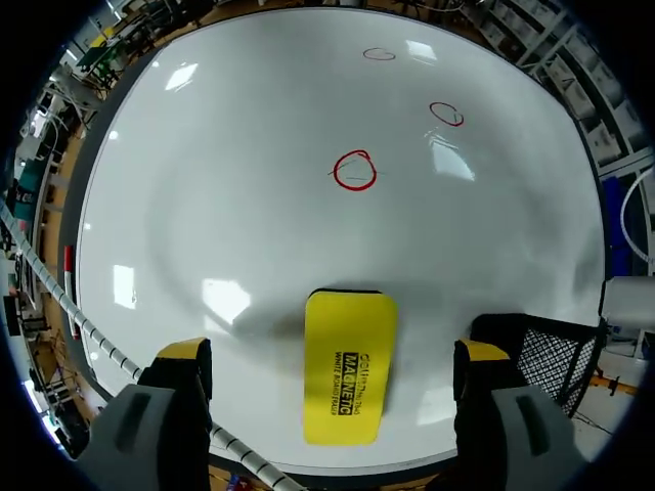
- what depth is the spot at x=174, y=144 at
- 14.1cm
- In this picture, how far from the camera is the spot at x=331, y=297?
- 10.9cm
- is the camera less than 30cm away from the spot at x=358, y=225
- yes
- The spot at x=474, y=331 — depth?
- 13.2cm
- Find the distance between the spot at x=331, y=297 and the spot at x=474, y=331.
- 11.9cm
- Are the camera and the spot at x=341, y=206 separated by more than 6cm?
- yes
- camera to the spot at x=244, y=300 distance pls
- 13.3cm
- How far does the spot at x=241, y=330 lie from the point of view of this shot?
- 13.1cm
